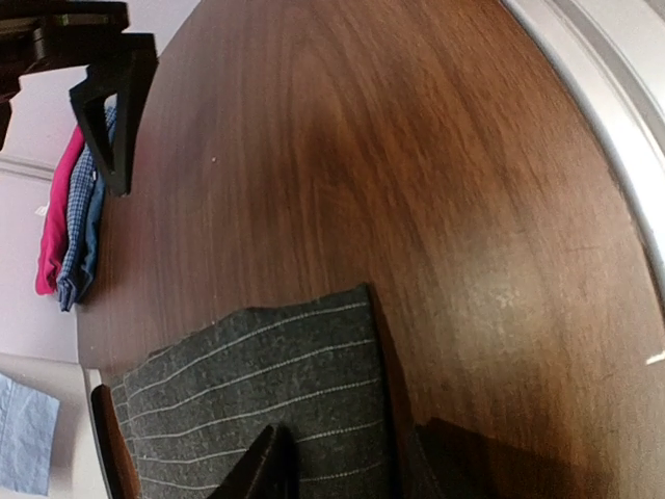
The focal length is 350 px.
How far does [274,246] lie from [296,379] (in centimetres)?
6.4

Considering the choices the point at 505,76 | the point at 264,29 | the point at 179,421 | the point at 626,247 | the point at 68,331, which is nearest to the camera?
the point at 626,247

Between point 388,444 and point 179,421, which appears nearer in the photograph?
point 388,444

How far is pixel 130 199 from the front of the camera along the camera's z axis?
31.0 cm

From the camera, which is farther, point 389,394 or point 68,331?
point 68,331

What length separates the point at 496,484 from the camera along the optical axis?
78 millimetres

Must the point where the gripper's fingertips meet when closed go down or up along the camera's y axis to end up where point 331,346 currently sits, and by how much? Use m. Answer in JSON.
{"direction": "up", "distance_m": 0.027}

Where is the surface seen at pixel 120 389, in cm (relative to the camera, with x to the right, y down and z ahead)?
(-14.2, 8.2, 18.3)

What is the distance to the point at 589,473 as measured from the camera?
0.062 metres

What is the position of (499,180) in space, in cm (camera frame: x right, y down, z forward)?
(4.4, -2.2, 9.0)

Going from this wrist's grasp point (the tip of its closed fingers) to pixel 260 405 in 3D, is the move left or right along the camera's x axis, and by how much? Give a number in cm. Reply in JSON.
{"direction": "left", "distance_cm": 2.7}

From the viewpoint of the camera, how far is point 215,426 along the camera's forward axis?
0.115m

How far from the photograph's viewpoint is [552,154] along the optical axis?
8.0 centimetres

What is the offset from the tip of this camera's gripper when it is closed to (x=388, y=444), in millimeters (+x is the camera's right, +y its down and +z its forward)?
(13, 2, 1)

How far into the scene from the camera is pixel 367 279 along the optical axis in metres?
0.115

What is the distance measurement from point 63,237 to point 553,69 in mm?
529

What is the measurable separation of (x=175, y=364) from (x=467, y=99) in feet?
0.498

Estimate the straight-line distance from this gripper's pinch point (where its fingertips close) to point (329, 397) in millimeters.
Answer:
14

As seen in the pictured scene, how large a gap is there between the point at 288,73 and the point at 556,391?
17.5 cm

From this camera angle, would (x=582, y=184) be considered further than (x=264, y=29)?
No

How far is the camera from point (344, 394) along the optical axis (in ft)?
0.322

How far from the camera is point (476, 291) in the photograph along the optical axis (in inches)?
3.59

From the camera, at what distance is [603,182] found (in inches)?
2.79

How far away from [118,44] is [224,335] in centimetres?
14.0

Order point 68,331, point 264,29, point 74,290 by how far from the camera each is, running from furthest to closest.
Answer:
point 68,331 → point 74,290 → point 264,29

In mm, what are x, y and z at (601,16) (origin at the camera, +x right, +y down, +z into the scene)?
(79, -74, 68)
